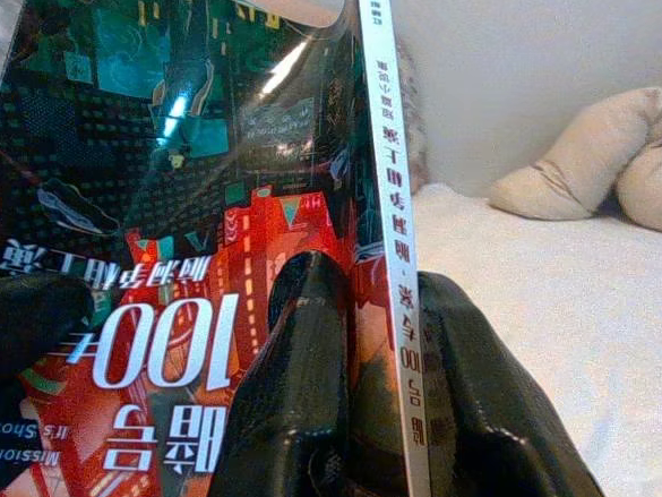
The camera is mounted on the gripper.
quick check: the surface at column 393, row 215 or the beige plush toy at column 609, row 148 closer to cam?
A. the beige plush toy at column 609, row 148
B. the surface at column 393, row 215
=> B.
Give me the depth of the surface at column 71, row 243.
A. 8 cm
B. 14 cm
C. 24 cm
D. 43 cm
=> B.
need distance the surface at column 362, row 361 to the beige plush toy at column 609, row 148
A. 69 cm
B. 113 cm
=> B.
